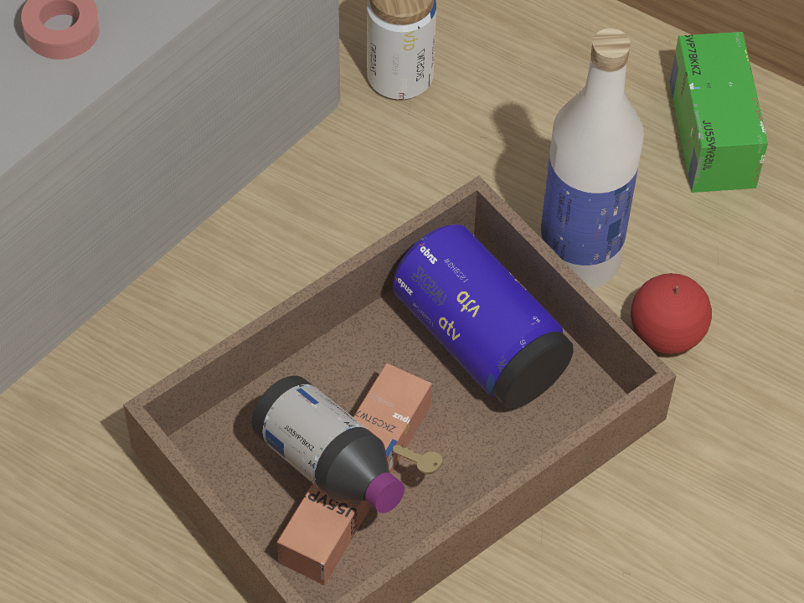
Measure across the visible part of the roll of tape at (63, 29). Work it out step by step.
True size ≈ 6.0 cm
Edges: (23, 29), (100, 29)
Apparent size = 100 − 23 = 77 px
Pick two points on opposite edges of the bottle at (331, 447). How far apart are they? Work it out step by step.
True size ≈ 6.1 cm
Edges: (306, 478), (354, 420)
Apparent size = √((354 − 306)² + (478 − 420)²) = 75 px
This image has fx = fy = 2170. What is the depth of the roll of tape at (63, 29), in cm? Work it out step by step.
Distance = focal length × true size ÷ apparent size = 2170 × 6.0 ÷ 77 = 169.1 cm
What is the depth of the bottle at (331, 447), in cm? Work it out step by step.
Distance = focal length × true size ÷ apparent size = 2170 × 6.1 ÷ 75 = 176.5 cm
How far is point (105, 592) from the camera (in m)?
1.779
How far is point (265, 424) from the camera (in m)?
1.785
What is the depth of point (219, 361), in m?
1.820
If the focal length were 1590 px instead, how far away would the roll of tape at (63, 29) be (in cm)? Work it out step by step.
Distance = focal length × true size ÷ apparent size = 1590 × 6.0 ÷ 77 = 123.9 cm
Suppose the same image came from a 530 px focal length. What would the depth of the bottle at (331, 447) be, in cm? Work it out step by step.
Distance = focal length × true size ÷ apparent size = 530 × 6.1 ÷ 75 = 43.1 cm
